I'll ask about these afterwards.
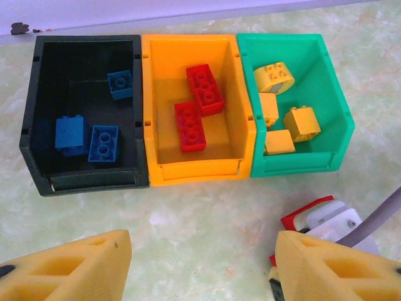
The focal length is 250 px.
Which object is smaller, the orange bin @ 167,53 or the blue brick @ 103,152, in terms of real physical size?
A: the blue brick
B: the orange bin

A

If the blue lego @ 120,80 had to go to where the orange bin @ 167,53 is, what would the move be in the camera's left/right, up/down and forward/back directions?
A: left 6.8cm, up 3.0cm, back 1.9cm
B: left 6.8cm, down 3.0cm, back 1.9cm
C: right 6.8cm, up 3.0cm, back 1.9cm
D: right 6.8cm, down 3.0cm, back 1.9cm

C

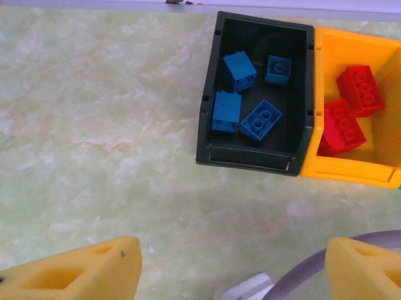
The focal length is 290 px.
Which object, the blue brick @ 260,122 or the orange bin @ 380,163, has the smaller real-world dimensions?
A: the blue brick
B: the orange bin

A

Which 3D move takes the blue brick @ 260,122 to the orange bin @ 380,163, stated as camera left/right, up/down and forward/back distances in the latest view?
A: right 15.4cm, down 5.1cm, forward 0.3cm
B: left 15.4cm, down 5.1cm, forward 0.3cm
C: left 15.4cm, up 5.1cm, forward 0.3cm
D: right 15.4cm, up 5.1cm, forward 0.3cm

A

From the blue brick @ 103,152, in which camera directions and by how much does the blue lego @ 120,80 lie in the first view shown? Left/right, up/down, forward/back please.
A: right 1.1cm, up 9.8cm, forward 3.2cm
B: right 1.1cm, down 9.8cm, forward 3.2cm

A

